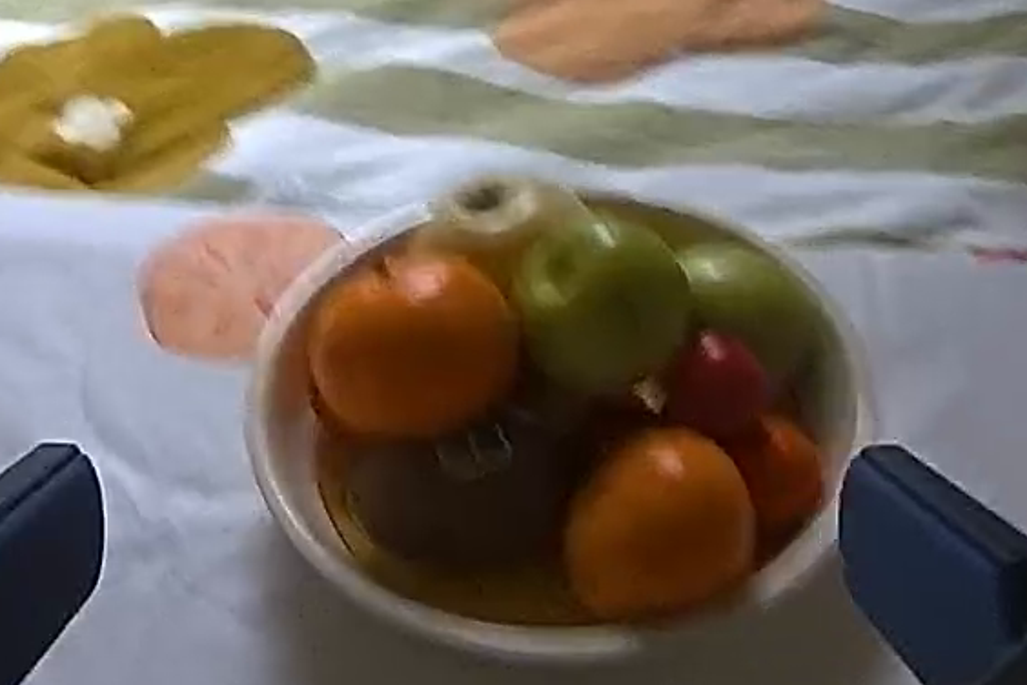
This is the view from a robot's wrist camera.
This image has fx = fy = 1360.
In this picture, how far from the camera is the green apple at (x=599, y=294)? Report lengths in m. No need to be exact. 0.40 metres
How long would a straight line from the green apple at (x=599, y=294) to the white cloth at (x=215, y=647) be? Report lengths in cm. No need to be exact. 16 centimetres
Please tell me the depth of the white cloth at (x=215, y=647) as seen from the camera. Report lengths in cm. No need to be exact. 39 centimetres
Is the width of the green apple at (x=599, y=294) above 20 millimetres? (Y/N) Y
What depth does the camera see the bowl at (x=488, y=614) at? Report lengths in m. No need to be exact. 0.38 metres
